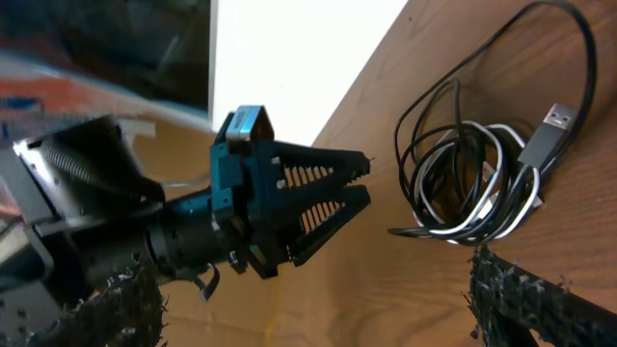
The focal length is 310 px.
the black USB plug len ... 38 mm
